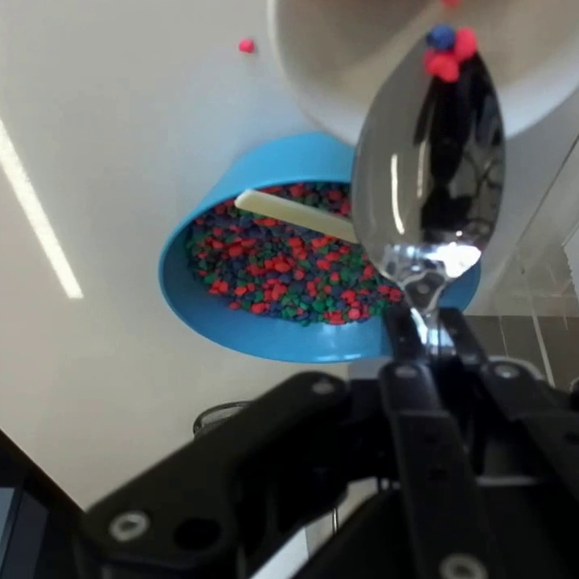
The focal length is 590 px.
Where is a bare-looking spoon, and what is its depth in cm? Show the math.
Pixel: (429, 149)
Opposite edges: (352, 180), (497, 213)
Span in pixels = sqrt((497 - 352)**2 + (213 - 180)**2) = 149 px
Actual span ~ 4.0 cm
Distance = focal length * actual span / span in pixels = 590 * 4.0 / 149 = 15.8 cm
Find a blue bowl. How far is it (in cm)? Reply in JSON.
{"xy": [304, 158], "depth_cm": 28.3}
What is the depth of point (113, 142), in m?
0.325
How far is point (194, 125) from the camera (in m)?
0.316
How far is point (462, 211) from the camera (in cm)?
15.5
